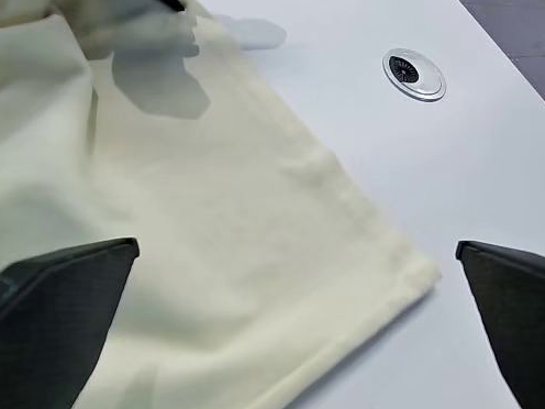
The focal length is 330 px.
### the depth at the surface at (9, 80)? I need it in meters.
0.183 meters

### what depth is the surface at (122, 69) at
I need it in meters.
0.220 meters

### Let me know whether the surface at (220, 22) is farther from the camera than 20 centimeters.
yes

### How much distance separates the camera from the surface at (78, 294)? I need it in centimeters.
7.7 centimeters

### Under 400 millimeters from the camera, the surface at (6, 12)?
yes

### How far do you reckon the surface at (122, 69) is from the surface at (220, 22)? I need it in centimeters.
8.9 centimeters

